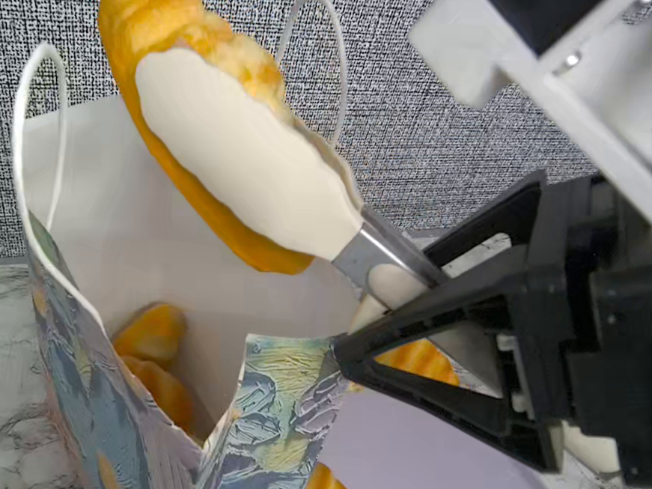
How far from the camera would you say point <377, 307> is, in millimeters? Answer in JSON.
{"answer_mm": 197}

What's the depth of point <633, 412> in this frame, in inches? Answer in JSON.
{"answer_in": 5.8}

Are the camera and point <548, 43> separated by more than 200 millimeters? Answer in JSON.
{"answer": false}

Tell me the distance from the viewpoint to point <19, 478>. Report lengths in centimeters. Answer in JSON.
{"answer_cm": 35.5}

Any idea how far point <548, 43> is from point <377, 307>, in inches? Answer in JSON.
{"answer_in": 3.6}

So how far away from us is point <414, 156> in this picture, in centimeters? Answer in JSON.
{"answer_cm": 74.9}

